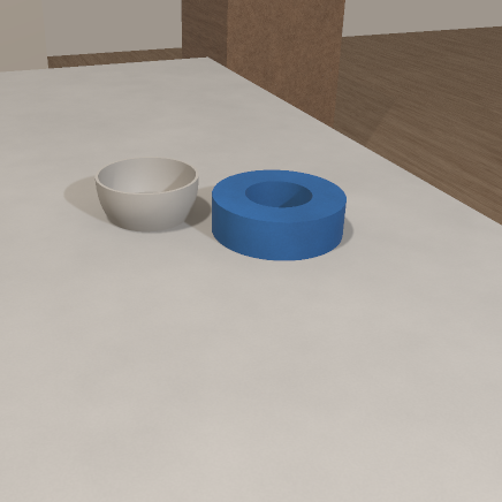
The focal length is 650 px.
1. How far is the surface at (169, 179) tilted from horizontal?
Approximately 77 deg.
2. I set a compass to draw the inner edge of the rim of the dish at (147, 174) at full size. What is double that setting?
Approximately 4.9 cm.
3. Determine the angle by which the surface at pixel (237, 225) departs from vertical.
Approximately 0 deg.
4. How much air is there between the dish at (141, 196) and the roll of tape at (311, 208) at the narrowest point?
Approximately 0.9 cm.
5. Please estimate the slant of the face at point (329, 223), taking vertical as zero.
Approximately 0 deg.
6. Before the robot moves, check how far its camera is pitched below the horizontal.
Approximately 28 deg.
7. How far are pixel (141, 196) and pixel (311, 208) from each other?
Approximately 7.8 cm.
